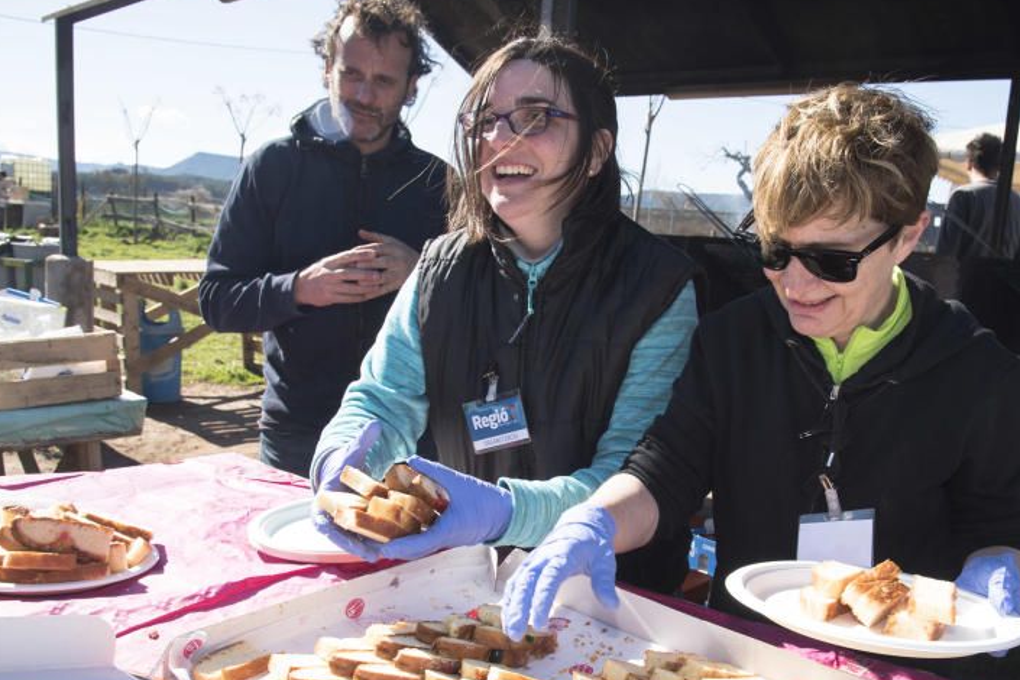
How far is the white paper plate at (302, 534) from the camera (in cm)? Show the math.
Opposite edges: (247, 527), (364, 561)
True span ≈ 27.1 cm
Span in the image = √((364 − 247)² + (561 − 527)²) = 122 px
Focal length ≈ 930 px
Depth = focal length × true span / span in the image = 930 × 27.1 / 122 = 206.6 cm
